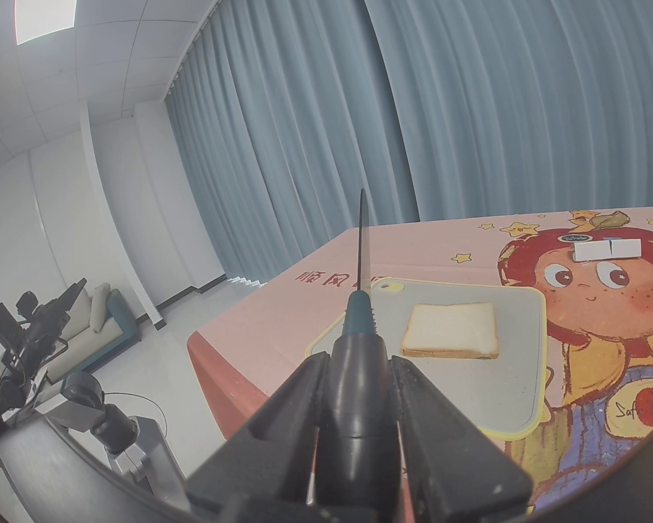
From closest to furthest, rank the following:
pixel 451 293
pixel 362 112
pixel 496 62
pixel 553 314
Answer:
pixel 553 314, pixel 451 293, pixel 496 62, pixel 362 112

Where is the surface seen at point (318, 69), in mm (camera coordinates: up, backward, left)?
(1083, -1037, 84)

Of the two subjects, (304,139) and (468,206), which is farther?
(304,139)

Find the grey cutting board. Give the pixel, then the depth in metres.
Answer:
(511, 378), 0.146 metres

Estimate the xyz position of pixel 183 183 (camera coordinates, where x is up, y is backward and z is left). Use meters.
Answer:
(1.059, -2.891, 2.072)

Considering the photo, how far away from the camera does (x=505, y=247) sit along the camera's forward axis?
33.0cm

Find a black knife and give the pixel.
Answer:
(360, 242)

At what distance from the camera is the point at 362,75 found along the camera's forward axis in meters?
0.90

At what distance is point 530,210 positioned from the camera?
73.3 cm

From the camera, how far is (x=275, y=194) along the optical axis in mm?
1773

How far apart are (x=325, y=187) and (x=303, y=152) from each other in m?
0.27

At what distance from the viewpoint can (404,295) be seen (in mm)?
324

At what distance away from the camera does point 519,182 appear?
28.25 inches

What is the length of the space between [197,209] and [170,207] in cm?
39.3

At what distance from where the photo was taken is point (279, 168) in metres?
1.61

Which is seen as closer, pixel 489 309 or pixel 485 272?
pixel 489 309

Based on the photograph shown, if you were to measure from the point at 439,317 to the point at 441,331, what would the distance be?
24 mm

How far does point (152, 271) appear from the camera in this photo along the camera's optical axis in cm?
290.7

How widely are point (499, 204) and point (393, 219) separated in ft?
1.81
